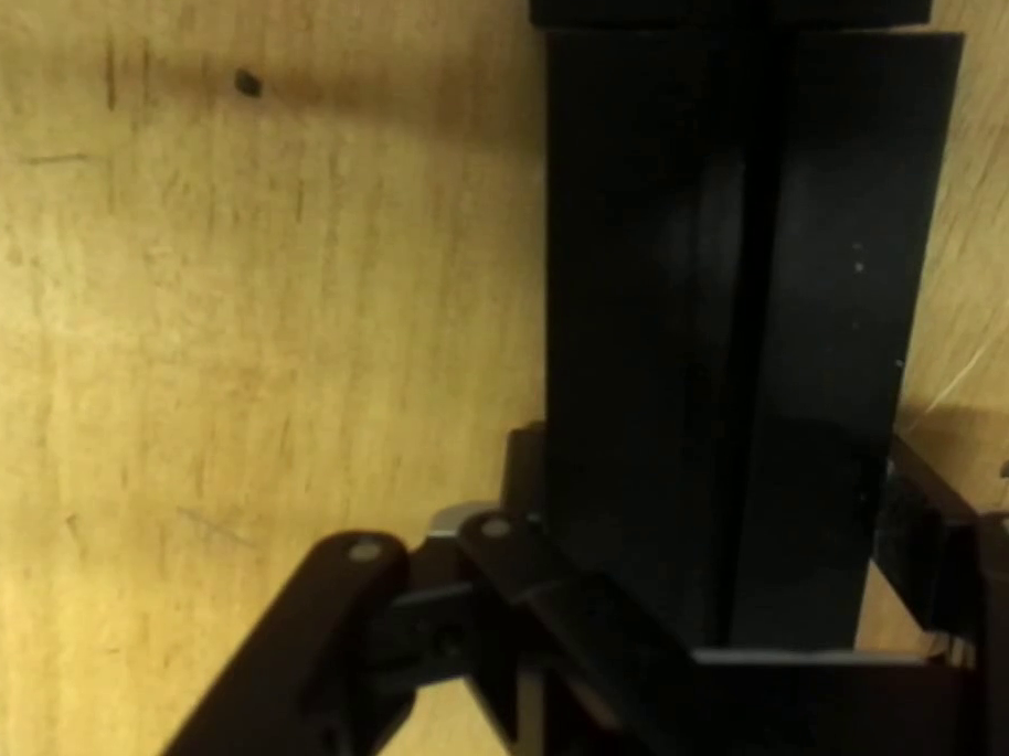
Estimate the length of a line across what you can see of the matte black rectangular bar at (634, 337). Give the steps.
True span ≈ 3.1 cm
Edges: (547, 337), (728, 338)
Span in pixels = √((728 - 547)² + (338 - 337)²) = 181 px
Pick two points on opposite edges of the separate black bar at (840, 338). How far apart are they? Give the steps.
True span ≈ 2.5 cm
Edges: (765, 325), (905, 350)
Span in pixels = √((905 - 765)² + (350 - 325)²) = 142 px
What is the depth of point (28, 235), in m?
0.15
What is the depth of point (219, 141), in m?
0.15
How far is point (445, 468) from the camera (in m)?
0.17
